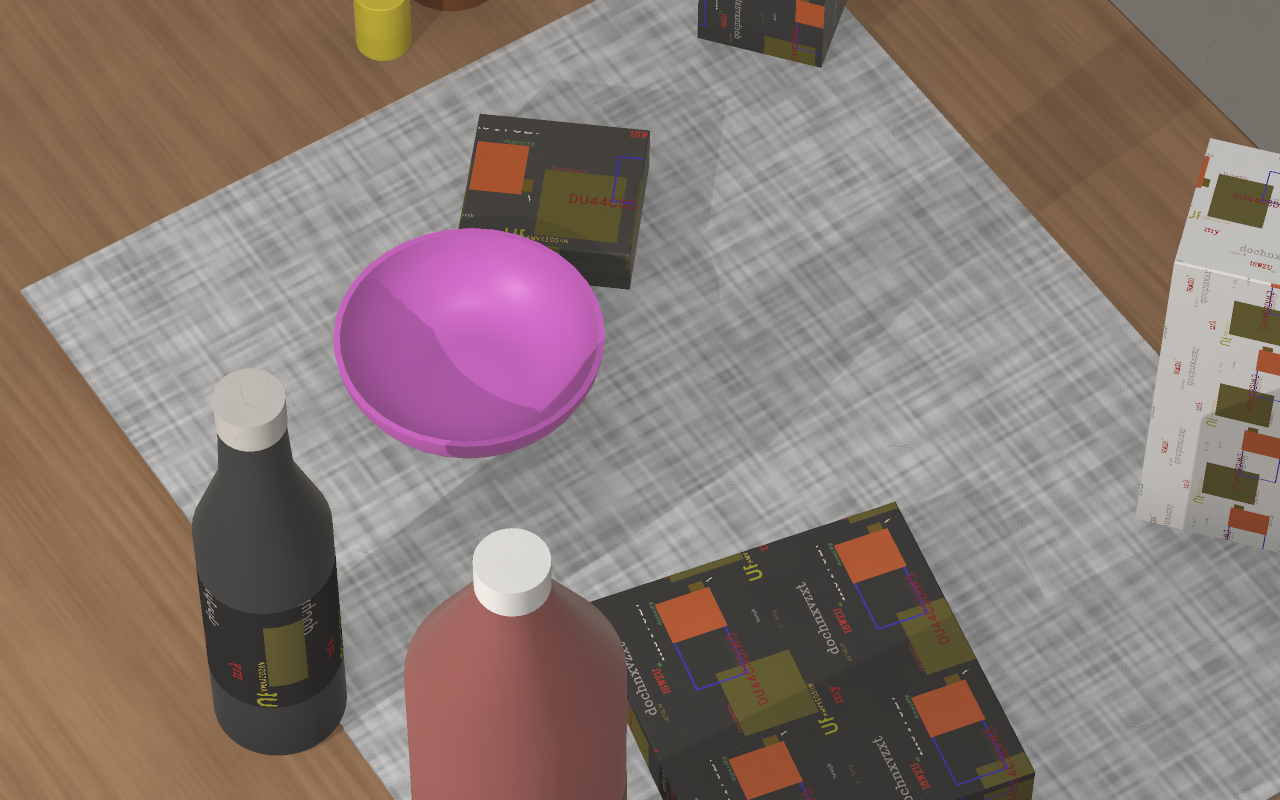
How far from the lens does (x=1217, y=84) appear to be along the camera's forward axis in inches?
138.87

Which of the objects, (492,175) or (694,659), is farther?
(492,175)

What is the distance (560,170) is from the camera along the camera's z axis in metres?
2.338

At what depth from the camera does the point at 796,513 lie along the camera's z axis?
7.402ft

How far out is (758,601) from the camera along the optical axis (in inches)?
86.47

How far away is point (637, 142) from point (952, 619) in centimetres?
30.6

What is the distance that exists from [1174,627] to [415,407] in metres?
0.367

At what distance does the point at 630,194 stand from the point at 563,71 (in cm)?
10.7

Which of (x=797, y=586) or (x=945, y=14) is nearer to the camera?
(x=797, y=586)

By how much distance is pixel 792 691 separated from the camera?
2168 millimetres

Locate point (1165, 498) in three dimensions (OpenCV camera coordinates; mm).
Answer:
(240, 45, 2235)

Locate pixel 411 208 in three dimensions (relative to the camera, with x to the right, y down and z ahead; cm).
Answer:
(-11.0, -9.2, 235.9)

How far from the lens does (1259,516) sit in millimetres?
2225

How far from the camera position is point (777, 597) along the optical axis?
2.198 meters

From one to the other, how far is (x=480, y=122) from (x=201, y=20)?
0.555 ft

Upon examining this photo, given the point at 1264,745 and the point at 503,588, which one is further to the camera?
the point at 1264,745

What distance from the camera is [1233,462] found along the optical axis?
86.55 inches
